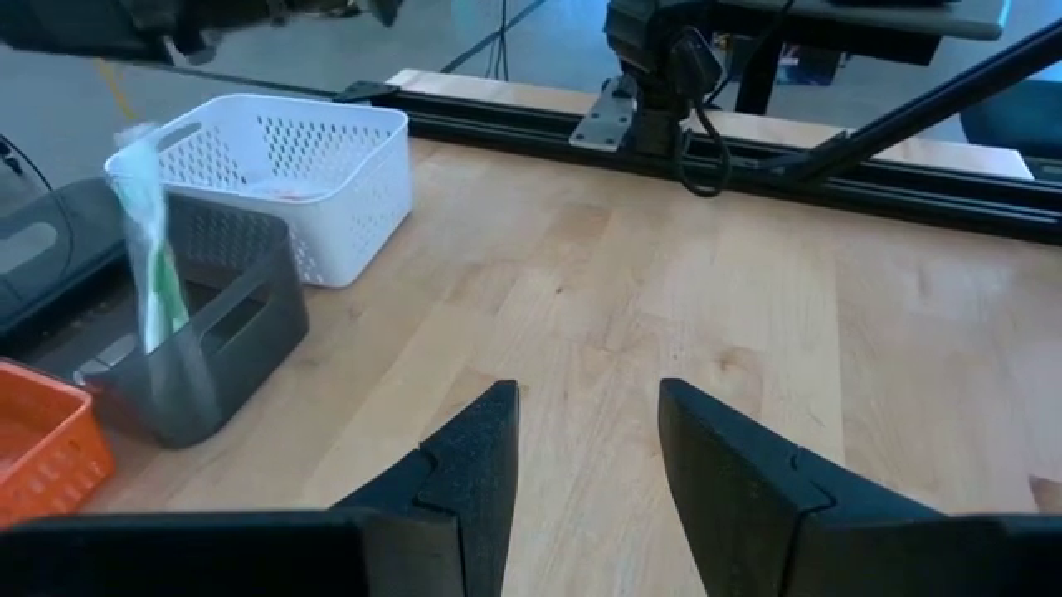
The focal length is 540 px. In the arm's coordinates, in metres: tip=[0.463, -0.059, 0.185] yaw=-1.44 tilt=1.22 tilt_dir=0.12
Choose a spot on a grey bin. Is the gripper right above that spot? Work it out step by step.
Grey bin: pixel (171, 392)
Spot straight below the gripper: below the image
Offset right in the image ≈ -0.202 m
Offset up in the image ≈ 0.116 m
Image right, in the arm's axes = (cos(yaw), sin(yaw)) = (cos(-1.44), sin(-1.44)) = (0.130, -0.991)
Image up, in the arm's axes = (-sin(yaw), cos(yaw)) = (0.991, 0.130)
Move = offset right × image right + offset up × image up = -0.202 × (0.130, -0.991) + 0.116 × (0.991, 0.130) = (0.089, 0.215) m
Target = tip + move = (0.463, -0.059) + (0.089, 0.215) = (0.552, 0.156) m
Distance to move = √(0.089² + 0.215²) = 0.233 m
Lined up (within 0.02 m)? 0.233 ≥ 0.02, so no
